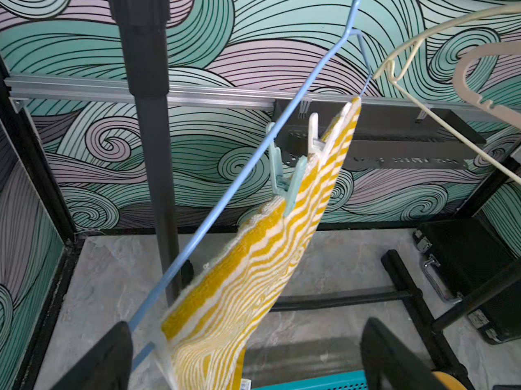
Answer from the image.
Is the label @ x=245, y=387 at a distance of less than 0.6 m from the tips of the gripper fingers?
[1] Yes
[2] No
[1]
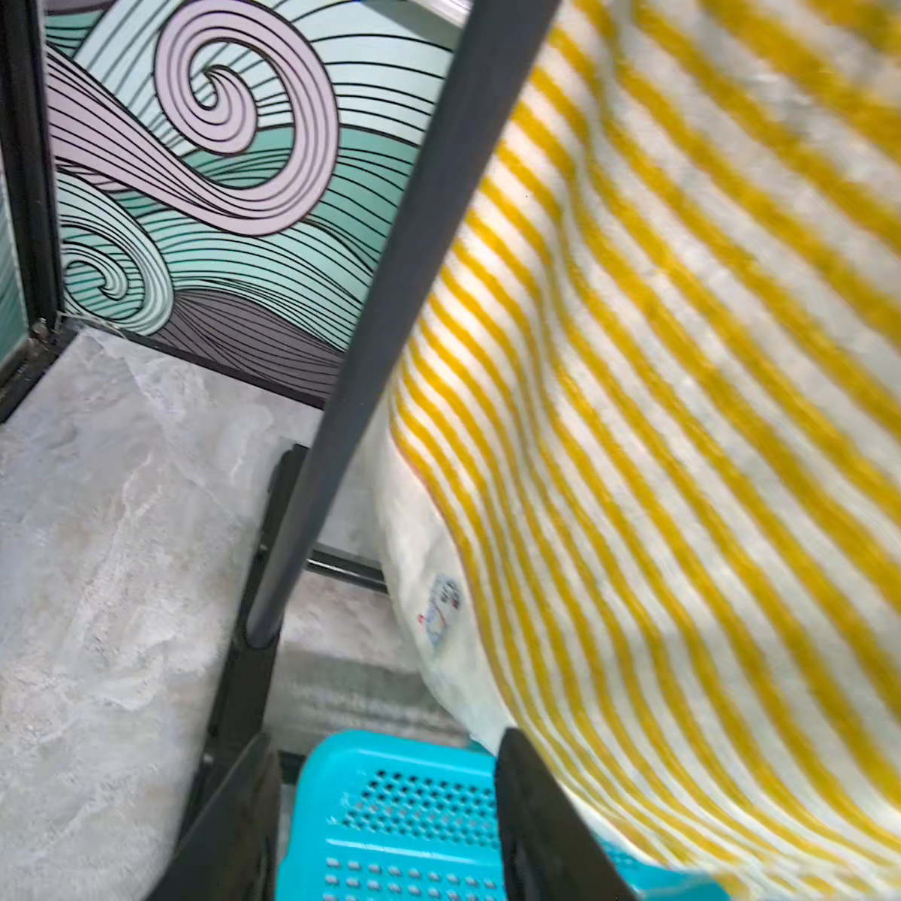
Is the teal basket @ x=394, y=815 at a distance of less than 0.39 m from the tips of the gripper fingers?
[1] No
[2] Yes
[2]
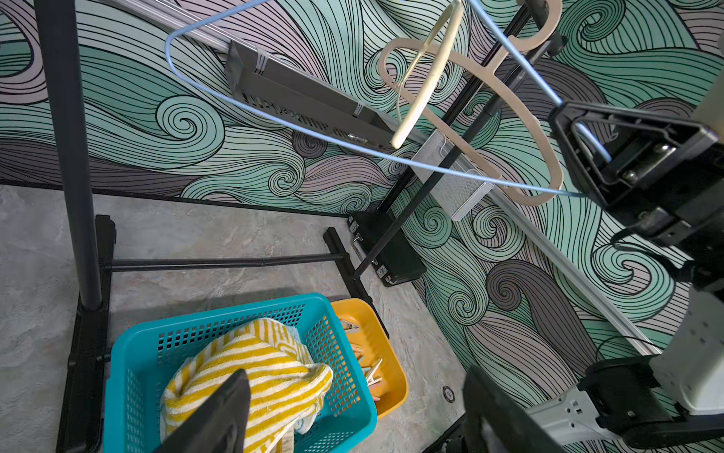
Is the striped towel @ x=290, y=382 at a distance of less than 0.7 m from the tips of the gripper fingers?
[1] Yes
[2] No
[1]
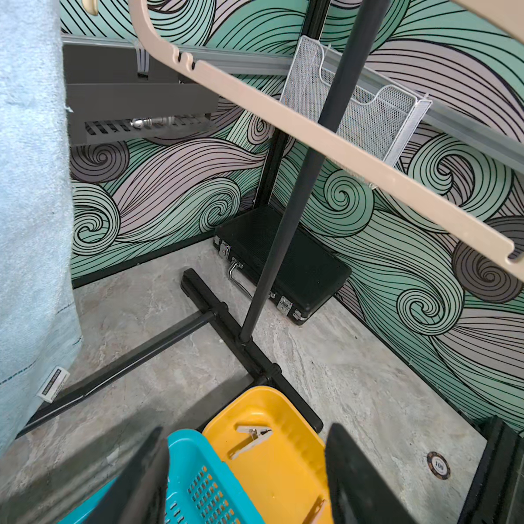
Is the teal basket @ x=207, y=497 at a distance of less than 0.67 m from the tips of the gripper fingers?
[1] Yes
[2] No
[1]
